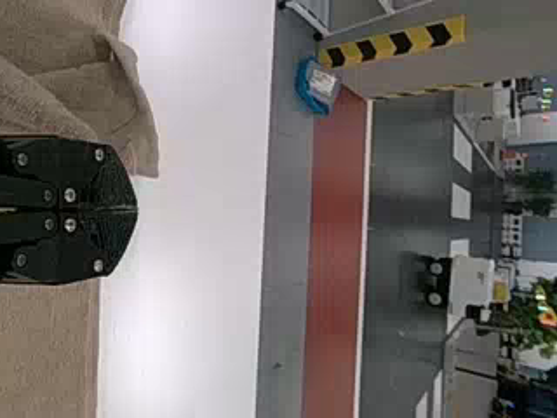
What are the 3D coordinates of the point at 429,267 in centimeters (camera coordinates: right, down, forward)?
(194.9, 75.7, 498.0)

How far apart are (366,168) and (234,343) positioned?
2716mm

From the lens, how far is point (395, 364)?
3.899 metres

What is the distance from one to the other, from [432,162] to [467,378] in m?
4.897

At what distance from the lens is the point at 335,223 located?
259.2cm

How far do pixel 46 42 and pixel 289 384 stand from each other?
7.195 feet

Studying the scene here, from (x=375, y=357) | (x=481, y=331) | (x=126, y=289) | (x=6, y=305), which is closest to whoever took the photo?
(x=6, y=305)

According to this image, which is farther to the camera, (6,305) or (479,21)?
(479,21)

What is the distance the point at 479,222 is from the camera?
898.2 cm

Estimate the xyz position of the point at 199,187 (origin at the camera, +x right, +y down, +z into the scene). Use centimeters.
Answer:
(-9.0, -2.5, 42.5)

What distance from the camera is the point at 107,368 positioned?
0.334 meters

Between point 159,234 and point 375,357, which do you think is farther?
point 375,357

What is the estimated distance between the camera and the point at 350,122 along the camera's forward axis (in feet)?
9.099

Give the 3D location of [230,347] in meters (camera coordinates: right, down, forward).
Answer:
(-0.061, 0.174, 0.473)

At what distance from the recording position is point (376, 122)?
3.217 m

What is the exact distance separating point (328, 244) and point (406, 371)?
258.1 centimetres

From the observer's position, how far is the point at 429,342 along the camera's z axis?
5.144 m

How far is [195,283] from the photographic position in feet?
1.387

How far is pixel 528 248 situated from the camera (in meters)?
12.739

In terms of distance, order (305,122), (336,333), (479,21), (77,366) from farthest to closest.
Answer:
(336,333) → (305,122) → (479,21) → (77,366)

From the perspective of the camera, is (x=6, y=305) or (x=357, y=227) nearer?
(x=6, y=305)

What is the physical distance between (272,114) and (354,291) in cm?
159.8

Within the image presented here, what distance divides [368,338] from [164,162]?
3.158 m
